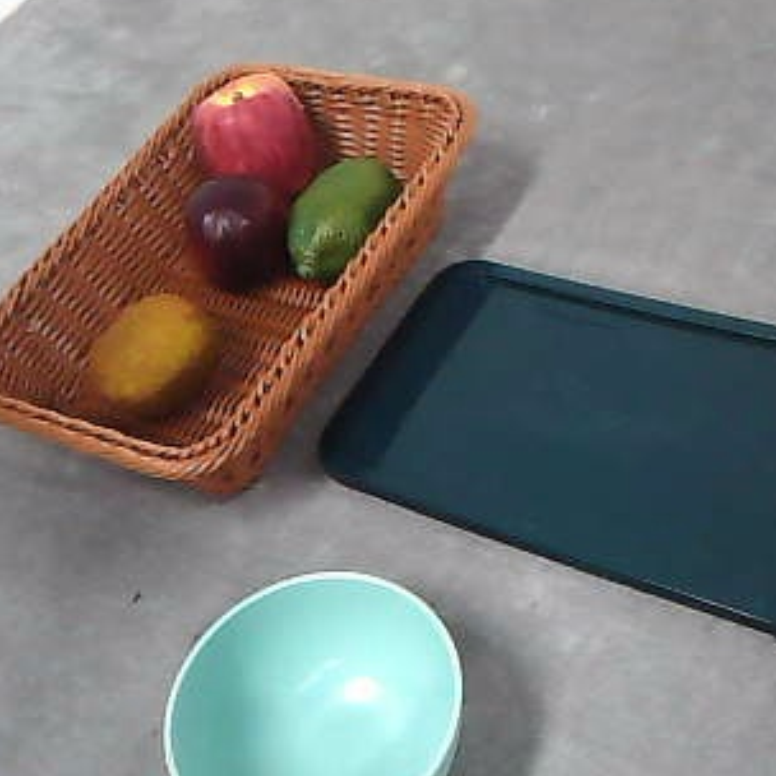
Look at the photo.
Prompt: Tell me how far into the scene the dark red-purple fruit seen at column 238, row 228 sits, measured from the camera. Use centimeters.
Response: 63.2 cm

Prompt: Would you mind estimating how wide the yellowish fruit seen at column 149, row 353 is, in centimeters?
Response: 7.0 cm

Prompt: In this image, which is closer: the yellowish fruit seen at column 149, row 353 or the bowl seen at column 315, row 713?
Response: the bowl

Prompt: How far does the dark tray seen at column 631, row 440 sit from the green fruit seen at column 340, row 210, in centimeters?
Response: 20.2 cm

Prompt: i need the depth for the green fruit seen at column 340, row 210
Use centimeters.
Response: 61.9 cm

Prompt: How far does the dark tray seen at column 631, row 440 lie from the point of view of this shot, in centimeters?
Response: 55.5 cm

